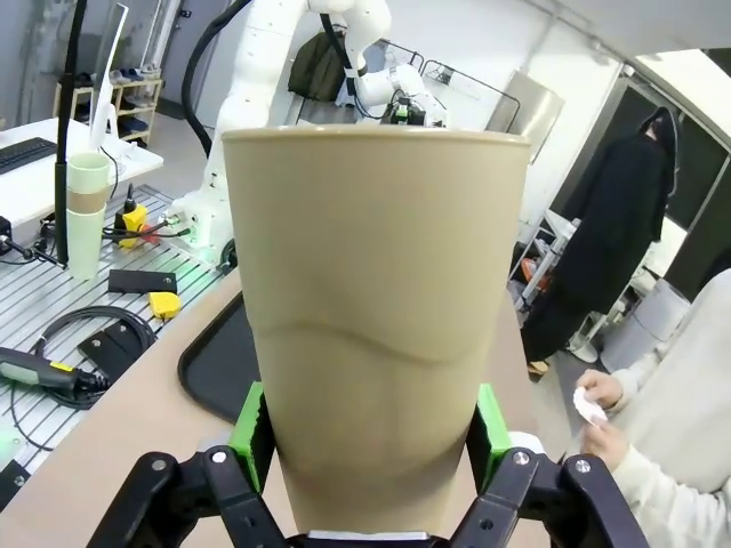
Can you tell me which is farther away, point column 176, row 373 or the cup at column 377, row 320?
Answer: Point column 176, row 373.
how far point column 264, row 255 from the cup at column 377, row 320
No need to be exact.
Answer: 1 inch.
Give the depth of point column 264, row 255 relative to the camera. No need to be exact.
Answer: 3 inches.
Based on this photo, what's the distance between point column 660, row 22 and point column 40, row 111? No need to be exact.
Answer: 190 inches.
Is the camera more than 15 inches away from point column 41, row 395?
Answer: Yes.
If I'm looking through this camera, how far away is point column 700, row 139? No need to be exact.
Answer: 128 inches.
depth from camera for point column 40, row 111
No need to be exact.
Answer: 88 inches.
